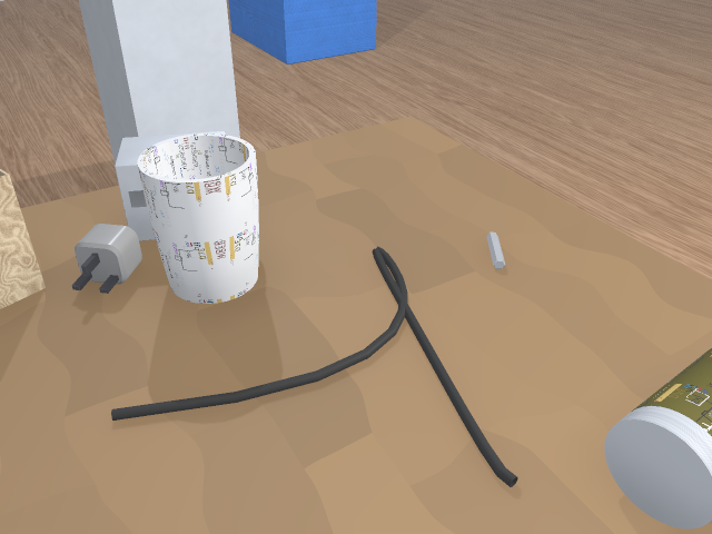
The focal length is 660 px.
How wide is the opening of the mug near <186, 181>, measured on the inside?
7 centimetres
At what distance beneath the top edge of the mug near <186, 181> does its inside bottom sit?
10 centimetres
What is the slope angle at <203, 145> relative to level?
89 deg
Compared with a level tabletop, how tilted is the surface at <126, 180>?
90 deg
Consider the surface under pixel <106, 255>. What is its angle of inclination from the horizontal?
89 deg
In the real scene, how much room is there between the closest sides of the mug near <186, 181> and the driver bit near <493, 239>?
19 centimetres
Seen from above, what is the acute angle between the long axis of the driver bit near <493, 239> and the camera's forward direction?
2 deg
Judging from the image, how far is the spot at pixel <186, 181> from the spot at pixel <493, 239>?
26 centimetres
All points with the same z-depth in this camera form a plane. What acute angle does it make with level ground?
56 deg
